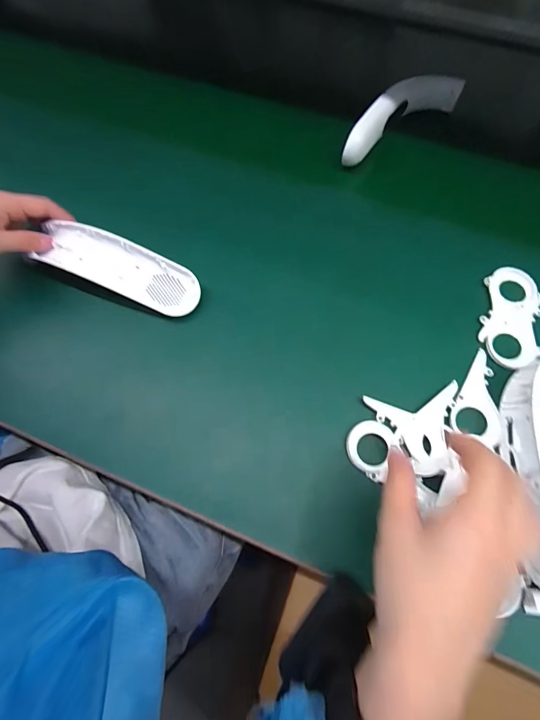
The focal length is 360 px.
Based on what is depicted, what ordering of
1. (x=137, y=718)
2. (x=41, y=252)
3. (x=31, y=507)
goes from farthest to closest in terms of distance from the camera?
1. (x=31, y=507)
2. (x=41, y=252)
3. (x=137, y=718)

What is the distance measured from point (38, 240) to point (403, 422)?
1.290 feet

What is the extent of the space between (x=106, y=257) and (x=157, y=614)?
0.336m

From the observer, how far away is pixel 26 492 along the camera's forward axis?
405mm

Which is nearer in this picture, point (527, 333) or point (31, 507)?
point (527, 333)

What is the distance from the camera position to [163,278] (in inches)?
14.73

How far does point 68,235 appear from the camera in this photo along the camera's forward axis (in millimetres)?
363

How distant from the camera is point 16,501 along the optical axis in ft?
1.309

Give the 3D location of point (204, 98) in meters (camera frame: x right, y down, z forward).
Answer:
(-0.097, -0.389, 0.511)

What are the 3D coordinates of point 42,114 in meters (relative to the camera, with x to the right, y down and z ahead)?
(-0.325, -0.354, 0.495)

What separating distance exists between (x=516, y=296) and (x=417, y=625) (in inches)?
12.91

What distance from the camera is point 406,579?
0.212 metres

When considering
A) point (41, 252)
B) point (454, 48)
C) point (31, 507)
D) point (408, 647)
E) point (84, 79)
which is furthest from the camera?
point (454, 48)

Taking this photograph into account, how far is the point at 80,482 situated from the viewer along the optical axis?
0.422 m

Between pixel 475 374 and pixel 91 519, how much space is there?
0.413 m

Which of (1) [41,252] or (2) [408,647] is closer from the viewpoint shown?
(2) [408,647]

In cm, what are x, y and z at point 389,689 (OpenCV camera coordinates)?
(6.0, 16.5, 18.9)

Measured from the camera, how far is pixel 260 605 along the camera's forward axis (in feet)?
3.593

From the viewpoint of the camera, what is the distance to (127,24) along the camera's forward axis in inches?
48.09

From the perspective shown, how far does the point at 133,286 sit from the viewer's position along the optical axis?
37.0 cm

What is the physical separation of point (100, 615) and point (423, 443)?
11.19 inches

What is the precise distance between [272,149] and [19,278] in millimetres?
375

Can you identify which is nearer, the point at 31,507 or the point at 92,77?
the point at 31,507
